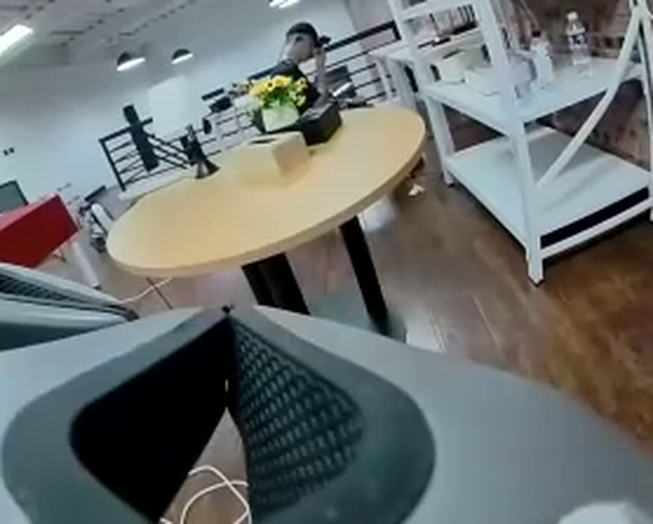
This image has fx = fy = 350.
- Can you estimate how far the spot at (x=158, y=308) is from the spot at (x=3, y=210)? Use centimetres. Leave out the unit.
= 243
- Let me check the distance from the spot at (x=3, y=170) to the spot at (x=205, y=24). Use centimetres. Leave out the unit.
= 356
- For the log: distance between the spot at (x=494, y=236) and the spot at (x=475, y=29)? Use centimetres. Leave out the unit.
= 132
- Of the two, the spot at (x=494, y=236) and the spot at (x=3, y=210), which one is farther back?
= spot at (x=3, y=210)
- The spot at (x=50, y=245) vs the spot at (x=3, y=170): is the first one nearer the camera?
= yes
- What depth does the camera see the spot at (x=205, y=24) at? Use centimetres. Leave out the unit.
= 394
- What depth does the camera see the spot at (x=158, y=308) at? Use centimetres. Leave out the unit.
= 182
